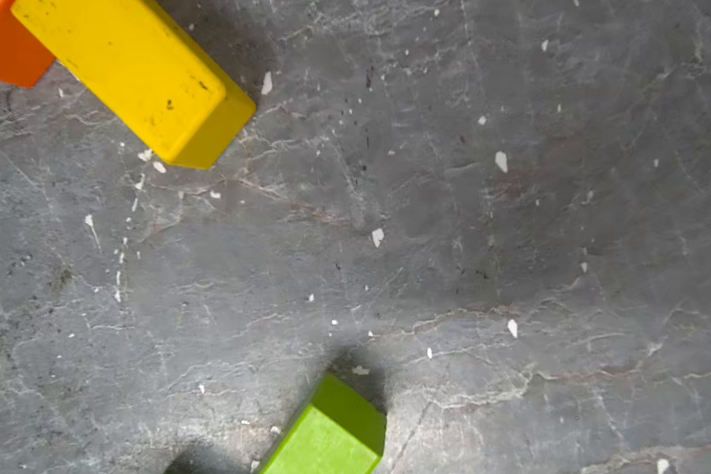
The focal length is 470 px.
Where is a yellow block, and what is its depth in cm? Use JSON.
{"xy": [86, 10], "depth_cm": 13.4}
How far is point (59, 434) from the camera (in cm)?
18.4
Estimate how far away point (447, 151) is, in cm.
16.7
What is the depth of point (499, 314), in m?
0.176
